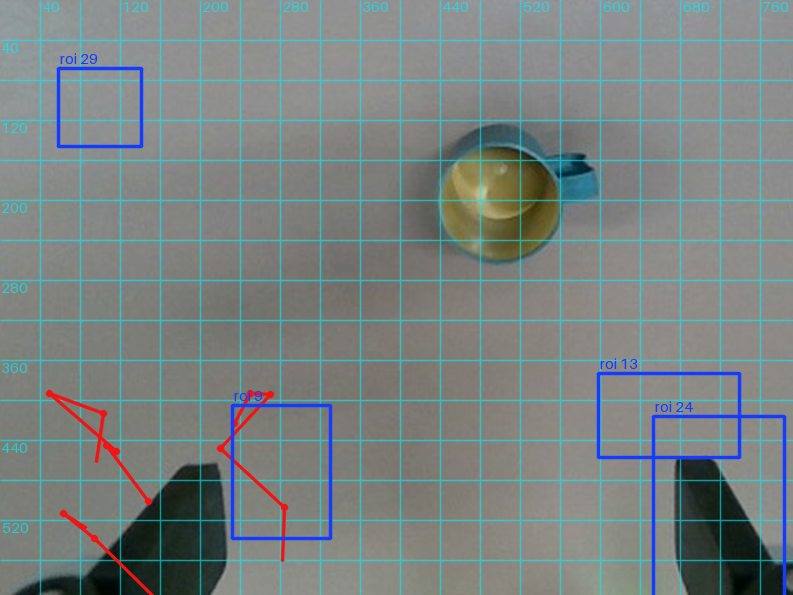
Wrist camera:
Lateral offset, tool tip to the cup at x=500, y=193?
0.015 m to the right
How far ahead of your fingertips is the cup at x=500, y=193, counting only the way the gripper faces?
About 0.422 m
